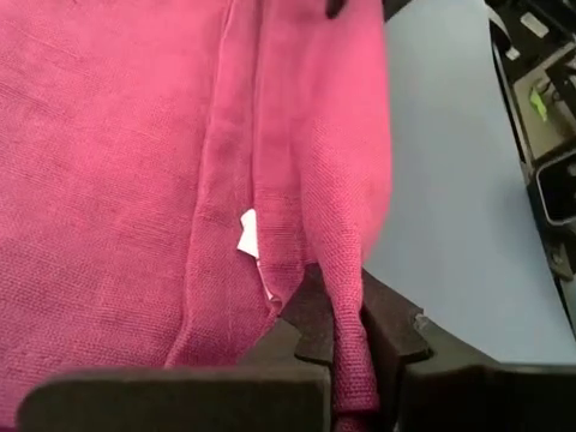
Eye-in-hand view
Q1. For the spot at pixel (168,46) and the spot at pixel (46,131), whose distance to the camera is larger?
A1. spot at pixel (168,46)

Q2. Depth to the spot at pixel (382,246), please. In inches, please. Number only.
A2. 6.0

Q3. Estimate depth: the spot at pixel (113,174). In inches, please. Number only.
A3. 4.8

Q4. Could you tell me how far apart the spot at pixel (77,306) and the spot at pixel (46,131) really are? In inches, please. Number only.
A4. 2.1

